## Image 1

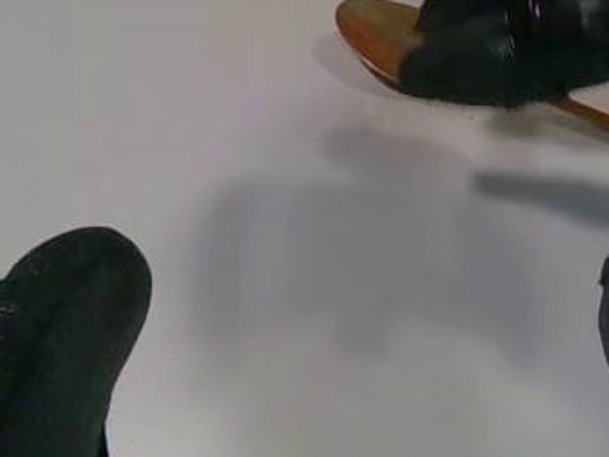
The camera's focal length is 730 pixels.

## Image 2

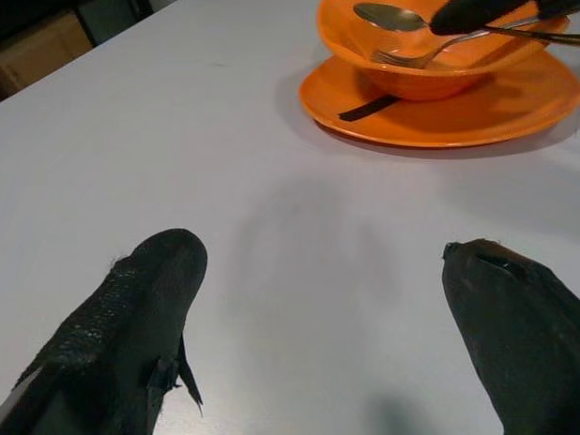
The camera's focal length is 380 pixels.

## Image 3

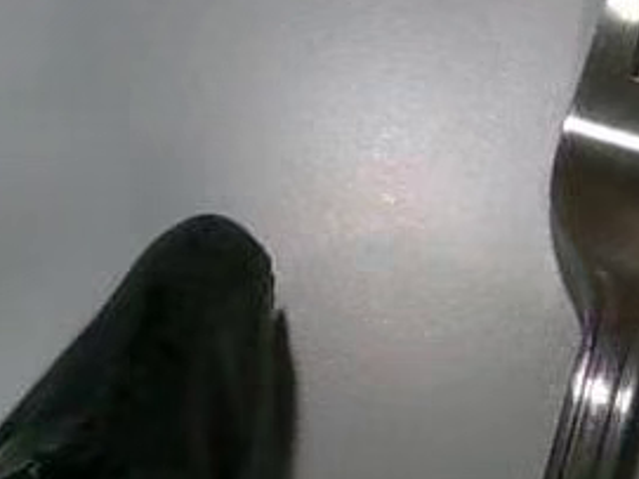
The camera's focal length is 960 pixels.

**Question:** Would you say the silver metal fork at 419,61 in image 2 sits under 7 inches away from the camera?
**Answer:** No

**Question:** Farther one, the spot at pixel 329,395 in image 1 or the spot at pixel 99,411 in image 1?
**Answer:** Between the spot at pixel 99,411 in image 1 and the spot at pixel 329,395 in image 1, the one that lies farther from the camera is the spot at pixel 329,395 in image 1.

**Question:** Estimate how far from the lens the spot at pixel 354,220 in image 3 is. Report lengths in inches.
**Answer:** The distance from the camera to the spot at pixel 354,220 in image 3 is 4.5 inches.

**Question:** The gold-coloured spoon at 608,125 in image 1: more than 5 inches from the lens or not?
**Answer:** Yes

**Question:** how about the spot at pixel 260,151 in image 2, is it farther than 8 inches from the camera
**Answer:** Yes

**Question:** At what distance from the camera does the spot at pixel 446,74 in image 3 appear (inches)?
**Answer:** The spot at pixel 446,74 in image 3 lies at roughly 4.6 inches from the camera.

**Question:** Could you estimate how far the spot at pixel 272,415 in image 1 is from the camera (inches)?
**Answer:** The distance from the camera to the spot at pixel 272,415 in image 1 comes out to 8.1 inches.

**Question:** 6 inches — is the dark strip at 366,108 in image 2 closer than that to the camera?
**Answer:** No

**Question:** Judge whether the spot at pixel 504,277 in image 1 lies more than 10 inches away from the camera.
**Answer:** No

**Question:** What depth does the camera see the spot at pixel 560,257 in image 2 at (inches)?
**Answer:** The depth of the spot at pixel 560,257 in image 2 is 8.5 inches.

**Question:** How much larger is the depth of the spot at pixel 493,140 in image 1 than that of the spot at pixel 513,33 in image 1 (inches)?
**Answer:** The depth of the spot at pixel 493,140 in image 1 exceeds that of the spot at pixel 513,33 in image 1 by 3.0 inches.

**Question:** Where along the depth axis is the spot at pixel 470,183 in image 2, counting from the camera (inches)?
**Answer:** Along the camera's viewing axis, the spot at pixel 470,183 in image 2 is 10.5 inches out.

